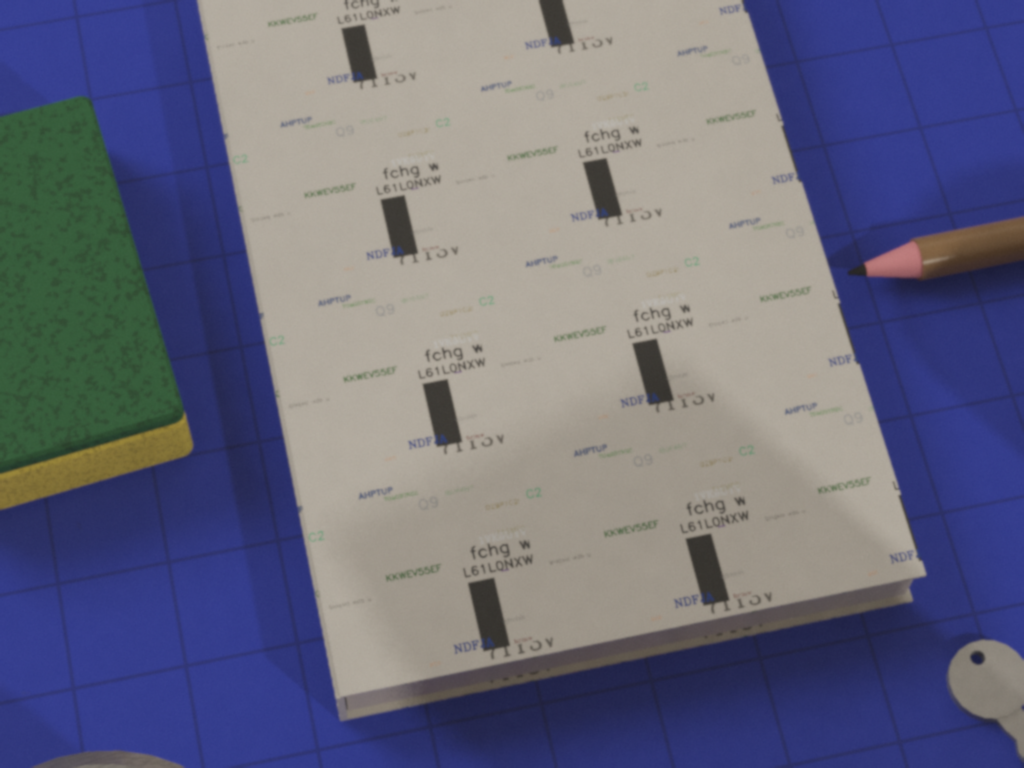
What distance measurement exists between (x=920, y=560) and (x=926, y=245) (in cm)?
9.7

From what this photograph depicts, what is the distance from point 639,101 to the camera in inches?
25.50

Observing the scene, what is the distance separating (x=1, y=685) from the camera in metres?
0.593

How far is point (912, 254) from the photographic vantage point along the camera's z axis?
640 millimetres

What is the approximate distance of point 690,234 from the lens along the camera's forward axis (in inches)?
24.80

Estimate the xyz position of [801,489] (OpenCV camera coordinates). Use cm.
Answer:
(7.5, 2.7, 59.8)

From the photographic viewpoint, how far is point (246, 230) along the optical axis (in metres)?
0.629

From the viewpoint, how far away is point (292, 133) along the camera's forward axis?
2.103 feet

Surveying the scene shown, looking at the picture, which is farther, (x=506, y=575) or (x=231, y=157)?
(x=231, y=157)

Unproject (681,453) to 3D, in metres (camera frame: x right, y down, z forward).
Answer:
(0.044, 0.018, 0.602)

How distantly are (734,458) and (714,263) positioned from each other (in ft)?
0.190

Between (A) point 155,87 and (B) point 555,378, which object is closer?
(B) point 555,378

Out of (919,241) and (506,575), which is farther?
(919,241)

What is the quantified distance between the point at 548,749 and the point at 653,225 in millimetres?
146

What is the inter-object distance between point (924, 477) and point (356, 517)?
0.155 meters

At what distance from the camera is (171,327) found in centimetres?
63.7

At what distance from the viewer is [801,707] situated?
595mm
